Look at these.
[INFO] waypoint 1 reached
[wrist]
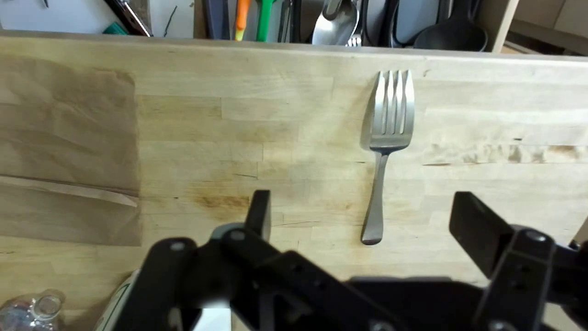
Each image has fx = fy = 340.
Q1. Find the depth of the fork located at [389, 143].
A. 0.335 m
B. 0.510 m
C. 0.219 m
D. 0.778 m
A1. A

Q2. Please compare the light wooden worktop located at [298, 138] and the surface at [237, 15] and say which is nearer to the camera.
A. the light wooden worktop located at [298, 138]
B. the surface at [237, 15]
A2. A

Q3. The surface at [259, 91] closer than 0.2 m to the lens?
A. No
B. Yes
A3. A

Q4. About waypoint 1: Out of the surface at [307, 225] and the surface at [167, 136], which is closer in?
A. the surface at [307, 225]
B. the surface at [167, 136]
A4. B

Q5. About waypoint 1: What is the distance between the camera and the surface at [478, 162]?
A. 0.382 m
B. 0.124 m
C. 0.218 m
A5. A

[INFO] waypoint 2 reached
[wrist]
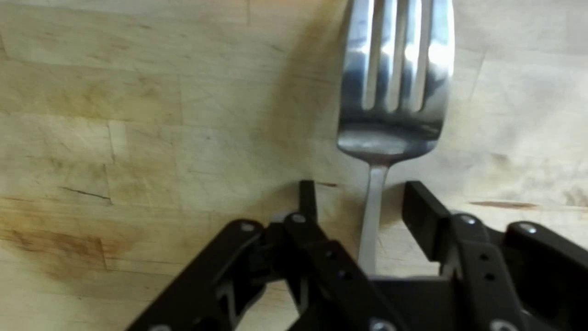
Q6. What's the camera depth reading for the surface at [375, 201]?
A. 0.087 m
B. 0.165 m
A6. B

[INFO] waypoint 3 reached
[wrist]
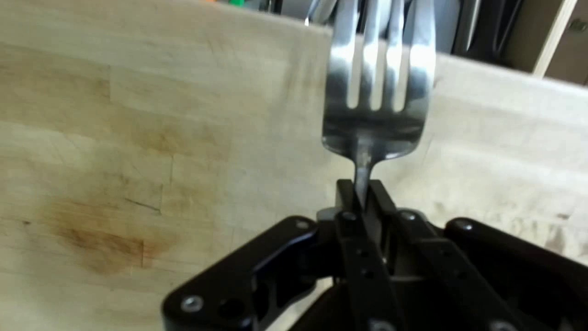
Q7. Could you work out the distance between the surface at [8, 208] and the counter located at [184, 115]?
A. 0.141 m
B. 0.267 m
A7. A

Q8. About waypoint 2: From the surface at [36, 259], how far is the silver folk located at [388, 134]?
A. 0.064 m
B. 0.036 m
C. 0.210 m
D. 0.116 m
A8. C

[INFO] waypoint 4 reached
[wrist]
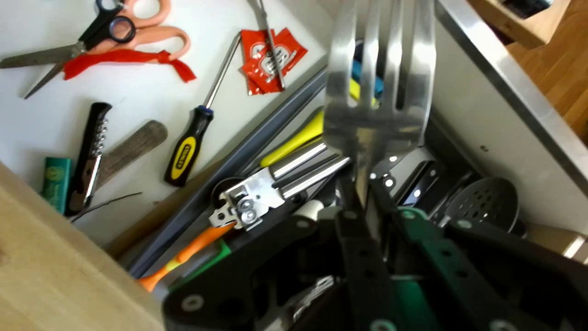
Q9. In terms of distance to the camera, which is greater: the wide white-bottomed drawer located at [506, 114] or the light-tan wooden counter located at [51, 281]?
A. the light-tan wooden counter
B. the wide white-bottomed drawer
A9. B

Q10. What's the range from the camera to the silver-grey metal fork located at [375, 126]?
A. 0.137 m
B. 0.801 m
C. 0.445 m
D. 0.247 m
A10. A

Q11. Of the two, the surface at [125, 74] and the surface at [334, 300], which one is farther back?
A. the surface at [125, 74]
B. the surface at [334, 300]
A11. A

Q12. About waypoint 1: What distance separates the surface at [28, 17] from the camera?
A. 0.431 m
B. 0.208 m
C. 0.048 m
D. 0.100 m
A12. A

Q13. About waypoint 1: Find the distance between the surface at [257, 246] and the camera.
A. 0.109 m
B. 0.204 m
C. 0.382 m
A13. A

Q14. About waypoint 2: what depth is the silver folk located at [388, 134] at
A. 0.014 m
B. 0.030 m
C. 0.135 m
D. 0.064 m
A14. C

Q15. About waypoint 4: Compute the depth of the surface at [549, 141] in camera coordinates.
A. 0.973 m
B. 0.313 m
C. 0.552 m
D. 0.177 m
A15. B

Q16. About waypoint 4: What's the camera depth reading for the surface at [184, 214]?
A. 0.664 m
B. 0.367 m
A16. B

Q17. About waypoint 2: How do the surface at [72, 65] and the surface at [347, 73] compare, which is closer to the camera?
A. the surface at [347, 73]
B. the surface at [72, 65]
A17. A

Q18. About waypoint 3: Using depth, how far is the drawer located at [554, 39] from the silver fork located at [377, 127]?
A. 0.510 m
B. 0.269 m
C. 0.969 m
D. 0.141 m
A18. B

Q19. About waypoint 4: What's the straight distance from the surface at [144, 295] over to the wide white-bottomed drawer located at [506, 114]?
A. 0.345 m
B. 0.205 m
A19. A

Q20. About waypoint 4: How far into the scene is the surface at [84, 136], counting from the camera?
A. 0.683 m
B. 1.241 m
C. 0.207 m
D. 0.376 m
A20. D

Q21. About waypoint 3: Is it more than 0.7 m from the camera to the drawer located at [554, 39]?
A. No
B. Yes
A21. A

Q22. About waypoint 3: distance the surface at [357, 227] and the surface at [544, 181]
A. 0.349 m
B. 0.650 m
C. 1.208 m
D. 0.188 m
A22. D

